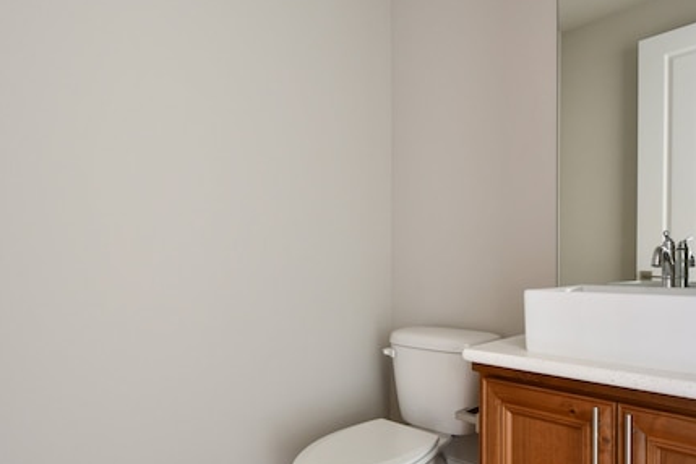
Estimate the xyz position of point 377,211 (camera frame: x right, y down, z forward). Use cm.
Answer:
(14, -9, 223)

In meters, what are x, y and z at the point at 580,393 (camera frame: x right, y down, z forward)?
(0.54, 0.38, 1.07)

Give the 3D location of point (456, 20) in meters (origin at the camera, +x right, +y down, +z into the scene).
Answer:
(0.45, -0.86, 2.02)

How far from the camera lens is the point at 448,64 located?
2.05 metres

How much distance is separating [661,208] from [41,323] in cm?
180

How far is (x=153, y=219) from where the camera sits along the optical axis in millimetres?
1650

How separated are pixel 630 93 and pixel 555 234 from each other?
1.66ft

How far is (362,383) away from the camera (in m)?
2.15

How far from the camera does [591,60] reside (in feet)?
5.19

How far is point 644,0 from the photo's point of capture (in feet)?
4.79

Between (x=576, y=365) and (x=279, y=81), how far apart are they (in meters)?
1.46

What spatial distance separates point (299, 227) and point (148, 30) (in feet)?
2.64

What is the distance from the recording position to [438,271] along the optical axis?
81.1 inches

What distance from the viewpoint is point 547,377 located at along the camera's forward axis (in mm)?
1128

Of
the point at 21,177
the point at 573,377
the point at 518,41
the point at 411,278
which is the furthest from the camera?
the point at 411,278

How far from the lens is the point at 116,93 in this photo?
160cm

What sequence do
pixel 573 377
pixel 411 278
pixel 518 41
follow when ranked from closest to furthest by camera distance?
pixel 573 377
pixel 518 41
pixel 411 278

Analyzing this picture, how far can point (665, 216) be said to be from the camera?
1364mm

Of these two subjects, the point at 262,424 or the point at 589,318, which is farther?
the point at 262,424

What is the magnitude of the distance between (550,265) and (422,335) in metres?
0.54

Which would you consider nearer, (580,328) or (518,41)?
(580,328)

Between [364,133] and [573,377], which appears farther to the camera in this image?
[364,133]

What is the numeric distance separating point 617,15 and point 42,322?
194 centimetres
